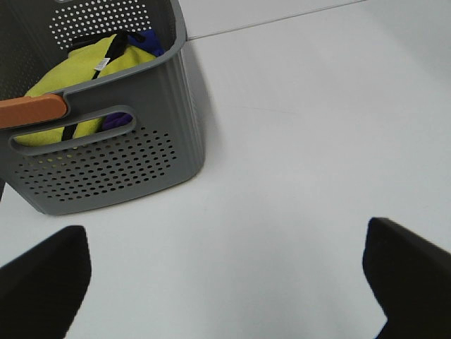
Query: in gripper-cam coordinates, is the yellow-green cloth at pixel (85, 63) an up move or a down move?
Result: Up.
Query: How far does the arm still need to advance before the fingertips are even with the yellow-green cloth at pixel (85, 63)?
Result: 360 mm.
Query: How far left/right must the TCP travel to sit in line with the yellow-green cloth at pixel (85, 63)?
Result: 172 mm left.
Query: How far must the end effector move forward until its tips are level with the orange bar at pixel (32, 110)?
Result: 170 mm.
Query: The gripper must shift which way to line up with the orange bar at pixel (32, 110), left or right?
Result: Left.
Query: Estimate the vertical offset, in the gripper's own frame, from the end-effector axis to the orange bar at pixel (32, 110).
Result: 7 mm up.
